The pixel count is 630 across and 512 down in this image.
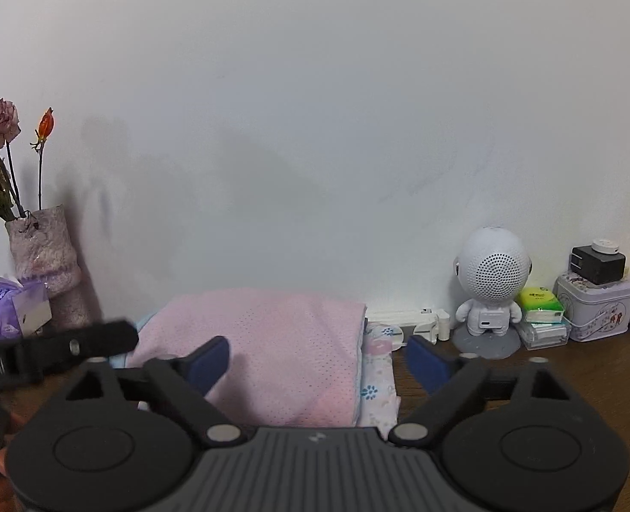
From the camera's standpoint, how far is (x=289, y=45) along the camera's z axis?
32.1 centimetres

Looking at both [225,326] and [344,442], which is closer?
[344,442]

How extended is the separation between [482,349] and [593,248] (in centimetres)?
19.9

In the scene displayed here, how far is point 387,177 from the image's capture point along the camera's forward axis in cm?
34.5

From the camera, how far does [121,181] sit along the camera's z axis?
41.7 centimetres

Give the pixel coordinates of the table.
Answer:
(576, 383)

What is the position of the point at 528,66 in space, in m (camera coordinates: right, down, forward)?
(0.253, -0.227, 0.267)

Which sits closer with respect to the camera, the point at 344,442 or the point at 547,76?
the point at 344,442

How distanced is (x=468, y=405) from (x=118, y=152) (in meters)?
0.52

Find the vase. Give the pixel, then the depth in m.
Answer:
(47, 255), 0.389 m

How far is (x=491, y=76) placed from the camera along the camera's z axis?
28.4 cm

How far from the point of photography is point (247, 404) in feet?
0.49

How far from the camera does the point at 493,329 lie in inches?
12.09

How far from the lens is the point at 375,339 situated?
0.678 ft

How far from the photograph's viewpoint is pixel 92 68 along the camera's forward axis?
37.5 centimetres

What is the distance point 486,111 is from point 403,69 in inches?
4.12

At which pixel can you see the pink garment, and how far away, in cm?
(276, 349), 17.3 cm

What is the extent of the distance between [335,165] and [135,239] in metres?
0.32

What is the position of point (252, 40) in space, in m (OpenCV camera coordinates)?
(-0.077, -0.268, 0.326)

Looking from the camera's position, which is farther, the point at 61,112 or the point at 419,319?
the point at 61,112
